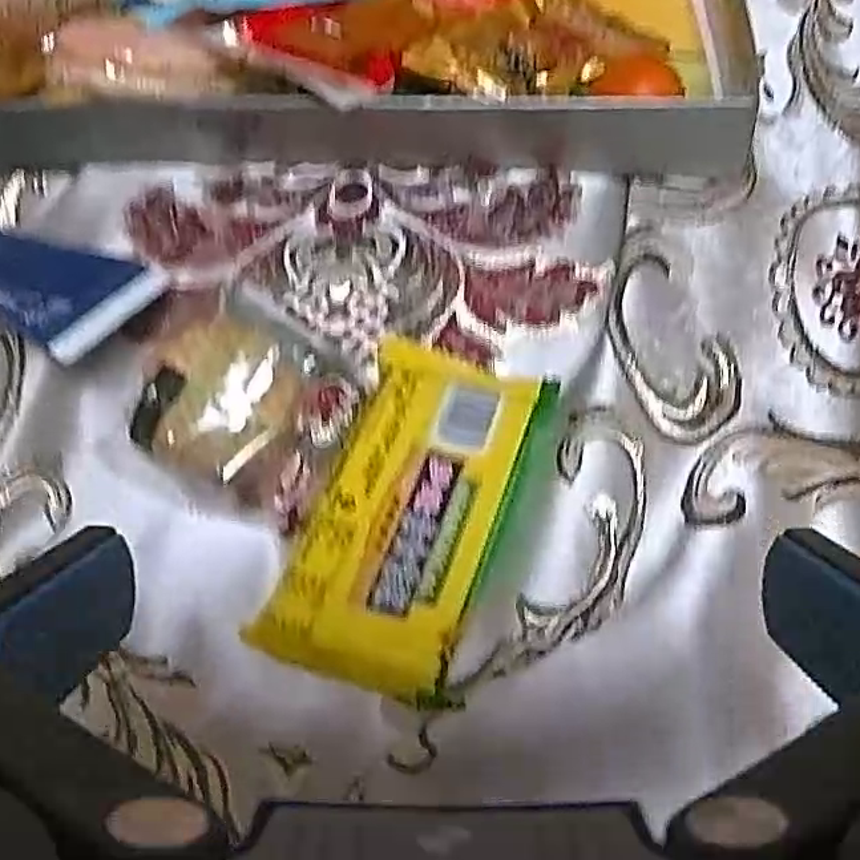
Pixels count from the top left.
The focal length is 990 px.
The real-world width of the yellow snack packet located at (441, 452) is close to 5.0cm.
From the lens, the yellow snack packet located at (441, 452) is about 28.3cm away.
